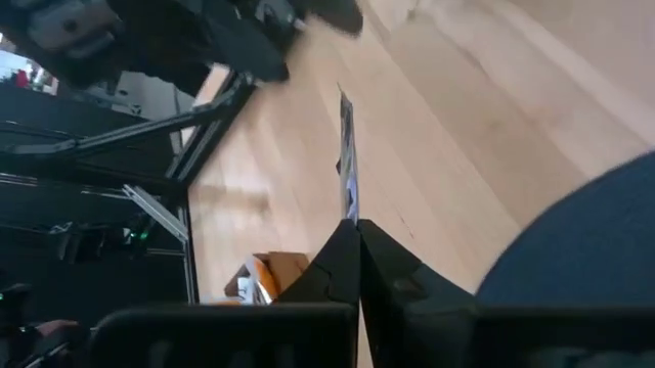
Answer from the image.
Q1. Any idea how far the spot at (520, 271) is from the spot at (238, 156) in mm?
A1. 428 millimeters

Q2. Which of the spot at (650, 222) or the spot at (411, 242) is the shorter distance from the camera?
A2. the spot at (650, 222)

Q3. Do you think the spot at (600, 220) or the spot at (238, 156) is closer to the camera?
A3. the spot at (600, 220)

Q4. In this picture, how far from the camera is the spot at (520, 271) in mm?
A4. 212 millimeters

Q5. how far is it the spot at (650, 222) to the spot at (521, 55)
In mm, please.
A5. 133 millimeters

